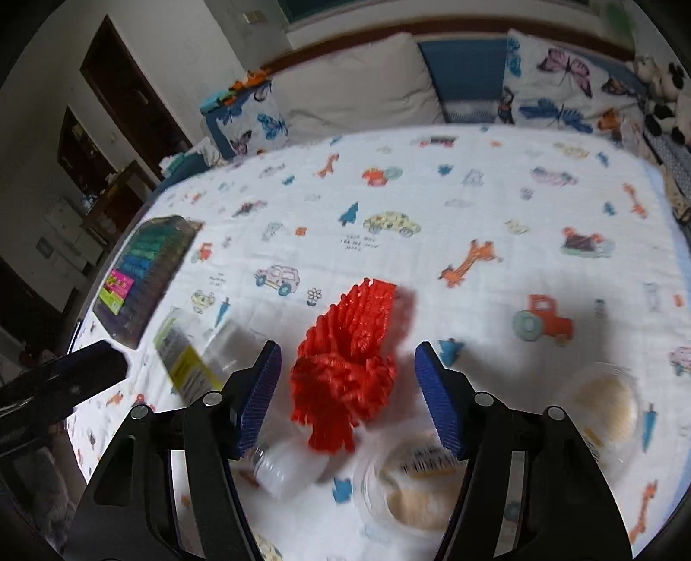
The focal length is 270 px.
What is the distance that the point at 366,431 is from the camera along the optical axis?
14.2cm

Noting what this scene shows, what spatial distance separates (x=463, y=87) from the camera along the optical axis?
0.72m

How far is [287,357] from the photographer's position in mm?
189

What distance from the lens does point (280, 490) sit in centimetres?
10.2

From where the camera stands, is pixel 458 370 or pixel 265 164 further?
pixel 265 164

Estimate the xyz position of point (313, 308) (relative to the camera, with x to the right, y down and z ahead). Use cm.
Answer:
(-2.7, 2.3, 20.7)

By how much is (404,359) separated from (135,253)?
1.409ft

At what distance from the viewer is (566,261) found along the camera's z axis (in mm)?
150

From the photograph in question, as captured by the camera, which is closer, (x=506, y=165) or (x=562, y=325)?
(x=562, y=325)

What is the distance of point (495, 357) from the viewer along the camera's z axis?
139 millimetres

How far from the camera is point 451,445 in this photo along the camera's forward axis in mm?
65

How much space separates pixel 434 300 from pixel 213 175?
0.52m

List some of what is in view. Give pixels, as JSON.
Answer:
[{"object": "red plastic mesh net", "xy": [350, 367]}, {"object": "small clear bottle", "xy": [289, 470]}]

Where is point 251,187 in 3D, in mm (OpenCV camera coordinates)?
(-146, -138, 371)

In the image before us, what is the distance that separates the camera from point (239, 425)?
6.8 cm

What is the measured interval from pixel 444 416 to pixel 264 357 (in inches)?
2.90

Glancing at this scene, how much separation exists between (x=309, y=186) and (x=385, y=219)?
0.13m

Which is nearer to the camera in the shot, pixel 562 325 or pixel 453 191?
pixel 562 325
